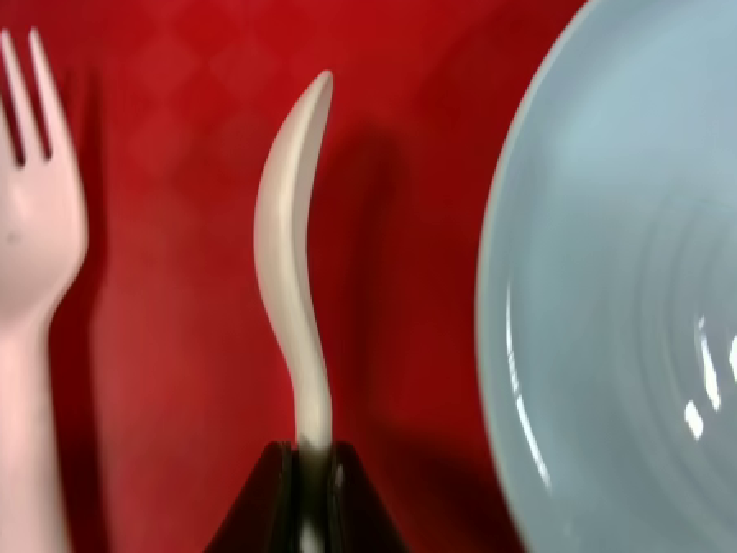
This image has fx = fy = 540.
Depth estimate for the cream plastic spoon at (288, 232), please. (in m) The cream plastic spoon at (288, 232) sits about 0.105 m away.
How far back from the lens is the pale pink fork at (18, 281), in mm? I'd estimate 98 mm.
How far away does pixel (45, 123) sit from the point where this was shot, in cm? 10.6 cm, roughly.
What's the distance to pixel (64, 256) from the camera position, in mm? I'd estimate 101 mm.
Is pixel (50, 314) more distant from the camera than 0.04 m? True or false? True.
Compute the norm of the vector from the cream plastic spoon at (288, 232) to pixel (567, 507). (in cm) Looks like 8.1 cm.
